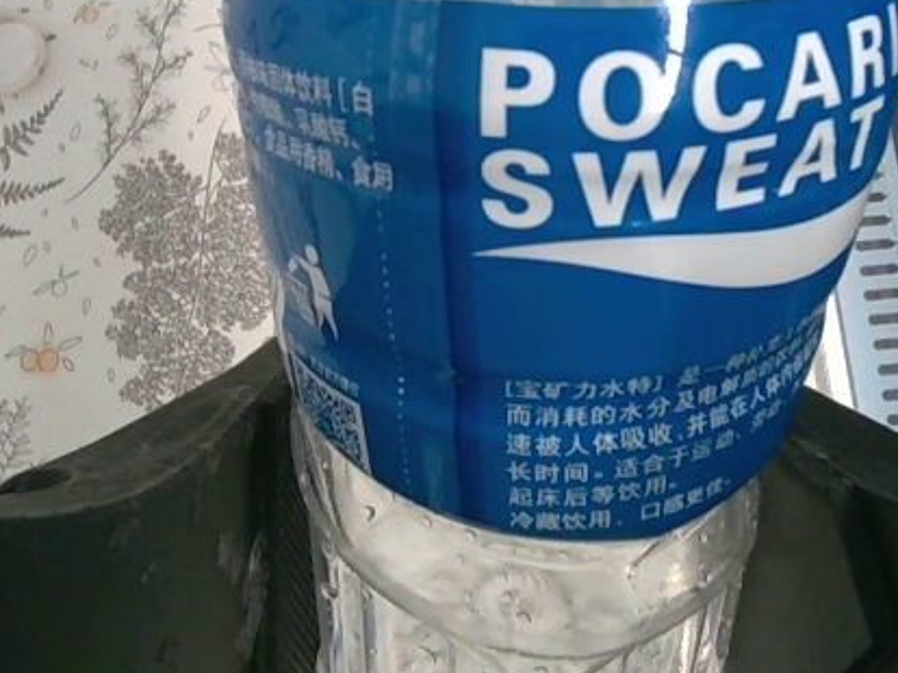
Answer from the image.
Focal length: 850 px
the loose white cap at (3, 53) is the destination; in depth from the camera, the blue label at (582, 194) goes farther
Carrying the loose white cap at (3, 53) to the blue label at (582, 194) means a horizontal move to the right in the frame.
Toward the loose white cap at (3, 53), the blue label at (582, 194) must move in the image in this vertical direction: up.
